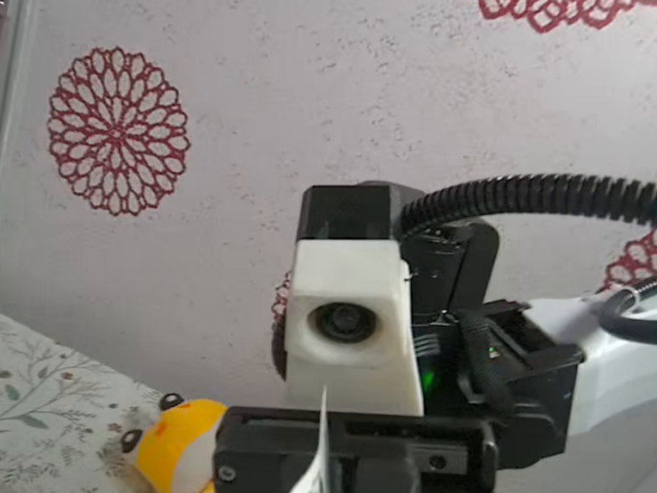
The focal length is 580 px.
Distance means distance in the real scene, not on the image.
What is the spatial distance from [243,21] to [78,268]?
391 mm

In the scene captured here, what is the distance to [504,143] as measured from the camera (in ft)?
2.211

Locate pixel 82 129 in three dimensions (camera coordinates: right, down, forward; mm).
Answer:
(-331, -145, 755)

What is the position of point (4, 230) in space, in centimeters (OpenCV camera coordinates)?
(-46.7, -2.1, 80.3)

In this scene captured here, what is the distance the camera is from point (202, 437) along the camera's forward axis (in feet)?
1.878

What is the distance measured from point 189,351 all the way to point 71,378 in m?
0.158

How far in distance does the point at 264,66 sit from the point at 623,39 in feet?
1.296

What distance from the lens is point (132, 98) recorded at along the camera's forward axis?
2.418 feet

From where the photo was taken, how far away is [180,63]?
2.355 feet

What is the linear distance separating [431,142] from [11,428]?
0.553 metres

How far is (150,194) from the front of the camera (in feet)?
2.492

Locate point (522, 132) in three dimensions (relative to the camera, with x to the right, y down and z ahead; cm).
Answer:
(21.4, -11.9, 66.9)

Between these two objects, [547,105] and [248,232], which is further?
[248,232]

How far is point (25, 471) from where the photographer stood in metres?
0.548

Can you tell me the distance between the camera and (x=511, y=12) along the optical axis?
0.647 meters

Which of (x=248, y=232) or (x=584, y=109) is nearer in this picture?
(x=584, y=109)

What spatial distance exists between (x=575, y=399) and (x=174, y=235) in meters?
0.590

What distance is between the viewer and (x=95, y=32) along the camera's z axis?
2.380 feet

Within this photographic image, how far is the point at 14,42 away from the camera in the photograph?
2.370 ft

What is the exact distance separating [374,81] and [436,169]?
0.395 ft
